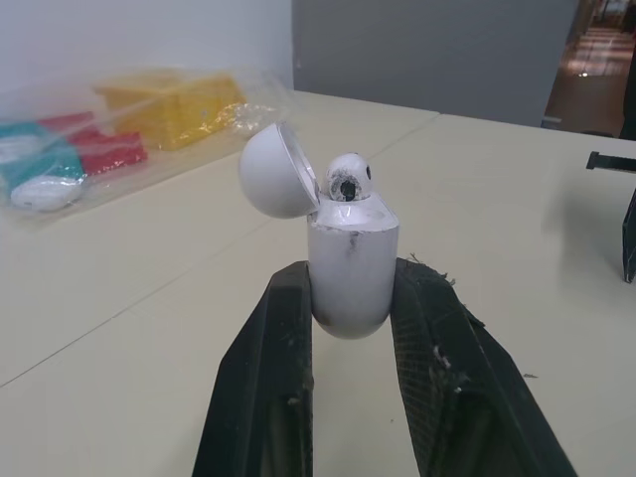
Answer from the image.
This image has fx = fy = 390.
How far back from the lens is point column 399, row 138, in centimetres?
Roughly 52.9 cm
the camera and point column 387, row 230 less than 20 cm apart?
Yes
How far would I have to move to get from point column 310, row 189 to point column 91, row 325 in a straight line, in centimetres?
Roughly 21.8 cm
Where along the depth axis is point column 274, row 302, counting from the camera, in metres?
Roughly 0.075 m
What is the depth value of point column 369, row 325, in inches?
Roughly 3.3 in
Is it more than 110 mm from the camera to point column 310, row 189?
No
